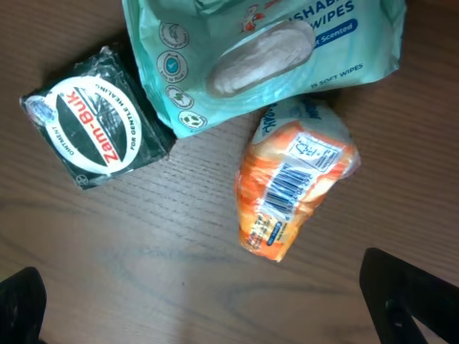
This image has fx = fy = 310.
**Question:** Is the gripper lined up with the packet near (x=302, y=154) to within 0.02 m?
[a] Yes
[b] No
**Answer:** [b]

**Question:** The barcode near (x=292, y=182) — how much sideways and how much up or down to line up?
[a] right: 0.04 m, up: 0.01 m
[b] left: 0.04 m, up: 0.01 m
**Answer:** [a]

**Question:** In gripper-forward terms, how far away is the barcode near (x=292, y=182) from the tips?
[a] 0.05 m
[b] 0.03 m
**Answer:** [a]

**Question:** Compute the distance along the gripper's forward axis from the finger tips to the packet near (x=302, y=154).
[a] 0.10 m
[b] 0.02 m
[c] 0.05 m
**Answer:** [c]

